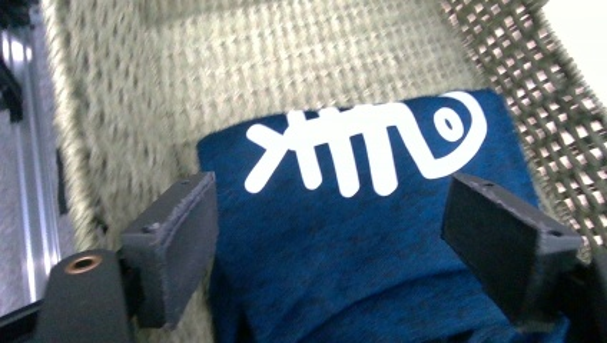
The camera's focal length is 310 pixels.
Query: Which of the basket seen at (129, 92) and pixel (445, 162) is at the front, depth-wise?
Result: the basket seen at (129, 92)
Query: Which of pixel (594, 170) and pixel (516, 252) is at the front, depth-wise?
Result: pixel (516, 252)
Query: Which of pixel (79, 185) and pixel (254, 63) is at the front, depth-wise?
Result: pixel (79, 185)
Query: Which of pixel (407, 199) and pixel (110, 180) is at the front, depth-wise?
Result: pixel (110, 180)
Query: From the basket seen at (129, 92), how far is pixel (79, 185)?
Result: about 0.090 m
